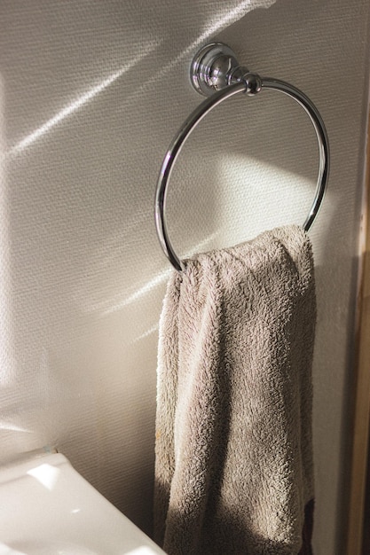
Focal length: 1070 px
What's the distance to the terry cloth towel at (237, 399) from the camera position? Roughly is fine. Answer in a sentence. The camera sees the terry cloth towel at (237, 399) at a depth of 91 cm.
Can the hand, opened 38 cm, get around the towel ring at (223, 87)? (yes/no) yes
